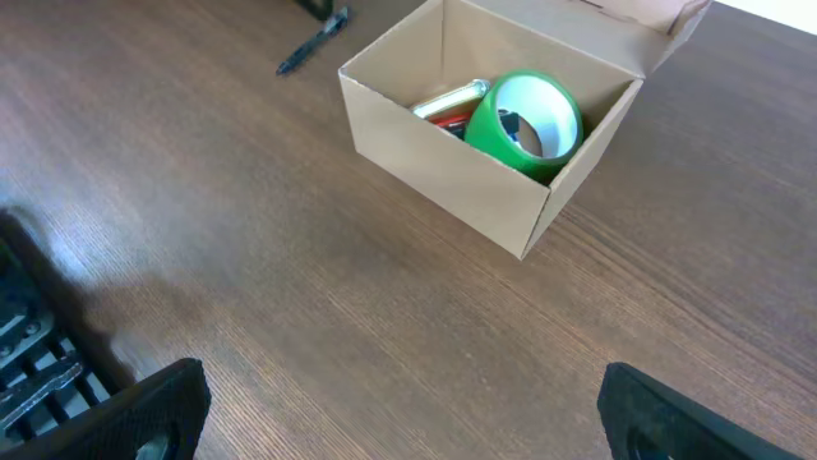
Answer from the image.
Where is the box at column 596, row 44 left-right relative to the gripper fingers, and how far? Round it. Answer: 6 inches right
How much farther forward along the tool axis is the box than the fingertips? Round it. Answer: approximately 12 inches
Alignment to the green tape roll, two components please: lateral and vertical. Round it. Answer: 4 inches right; 1 inch up
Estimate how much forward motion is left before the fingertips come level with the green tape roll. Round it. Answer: approximately 12 inches
